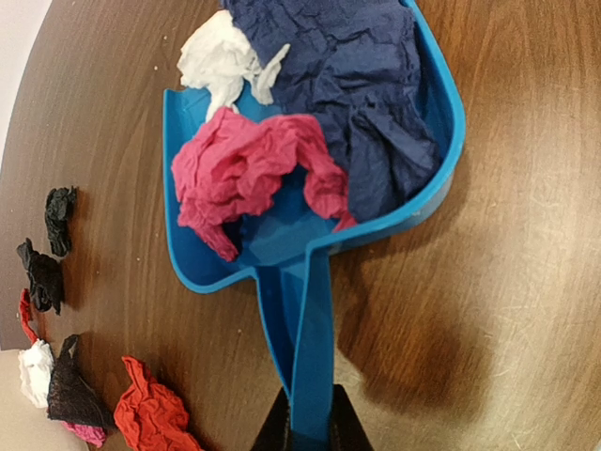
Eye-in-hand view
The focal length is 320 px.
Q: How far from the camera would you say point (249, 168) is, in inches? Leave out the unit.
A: 3.8
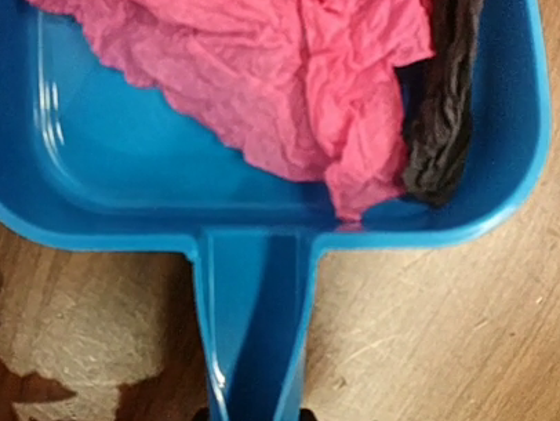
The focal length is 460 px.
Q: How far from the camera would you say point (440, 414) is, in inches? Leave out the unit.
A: 4.6
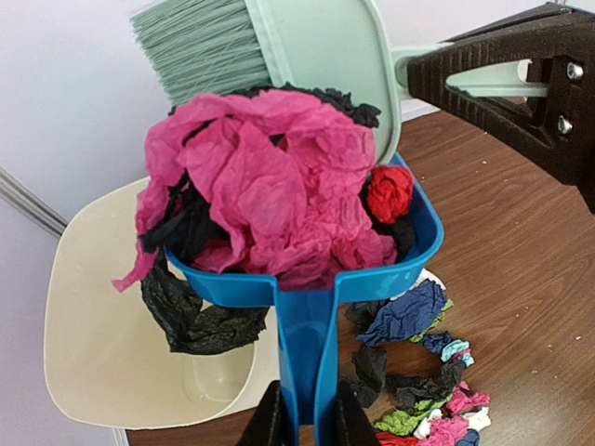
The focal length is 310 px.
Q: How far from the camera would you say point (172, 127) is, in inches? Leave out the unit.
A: 3.7
